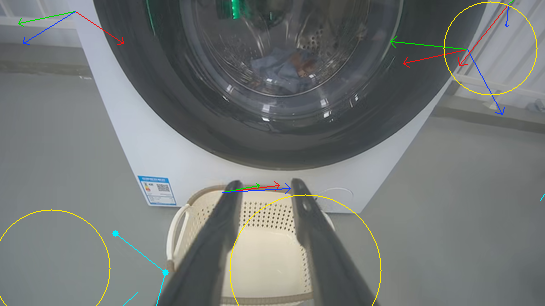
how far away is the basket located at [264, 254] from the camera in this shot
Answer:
438 mm
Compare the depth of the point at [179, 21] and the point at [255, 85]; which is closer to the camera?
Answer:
The point at [179, 21]
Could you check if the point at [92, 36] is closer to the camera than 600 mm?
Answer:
Yes
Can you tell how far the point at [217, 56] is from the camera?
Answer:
328 mm
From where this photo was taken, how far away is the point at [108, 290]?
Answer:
356 mm
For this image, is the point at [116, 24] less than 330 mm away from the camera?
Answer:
Yes
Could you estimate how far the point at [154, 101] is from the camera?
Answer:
311 mm
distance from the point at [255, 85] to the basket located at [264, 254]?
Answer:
346 mm
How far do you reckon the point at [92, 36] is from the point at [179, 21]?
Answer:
115 mm
